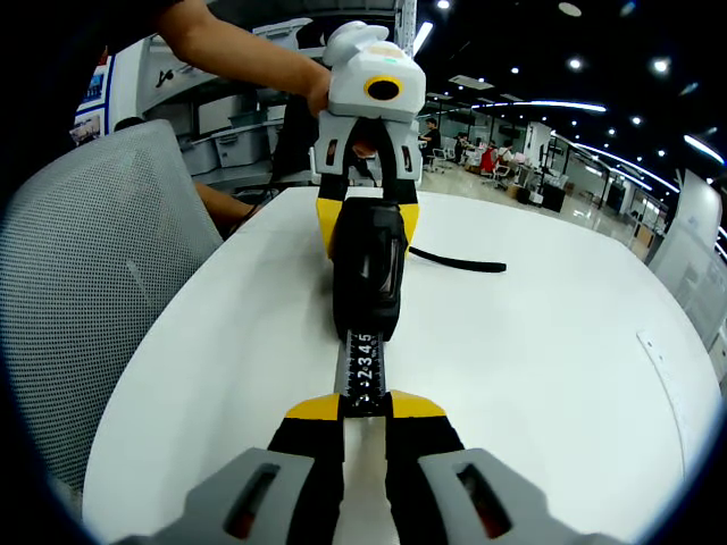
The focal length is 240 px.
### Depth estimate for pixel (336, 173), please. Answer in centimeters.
Roughly 17.9 cm.

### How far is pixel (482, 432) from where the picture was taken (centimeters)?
It's 11.2 cm away.

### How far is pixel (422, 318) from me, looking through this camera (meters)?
I'd say 0.192 m.

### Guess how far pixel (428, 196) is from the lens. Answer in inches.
Its depth is about 18.9 in.

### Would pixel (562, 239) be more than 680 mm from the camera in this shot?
no

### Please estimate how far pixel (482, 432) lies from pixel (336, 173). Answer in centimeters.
~21.2 cm

